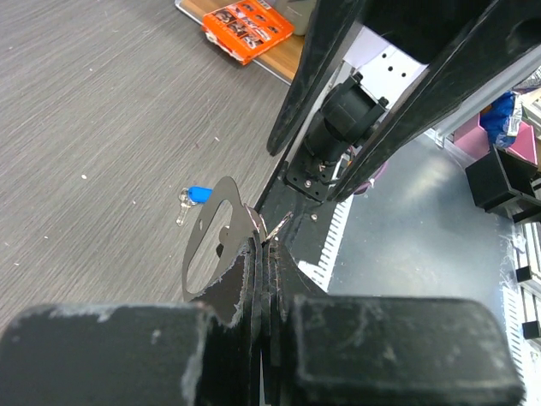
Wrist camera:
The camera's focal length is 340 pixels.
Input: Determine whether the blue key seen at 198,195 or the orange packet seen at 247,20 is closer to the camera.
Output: The blue key is in front.
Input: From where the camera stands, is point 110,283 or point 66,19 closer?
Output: point 110,283
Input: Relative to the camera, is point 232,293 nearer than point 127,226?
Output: Yep
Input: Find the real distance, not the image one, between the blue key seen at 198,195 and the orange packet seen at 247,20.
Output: 372 millimeters
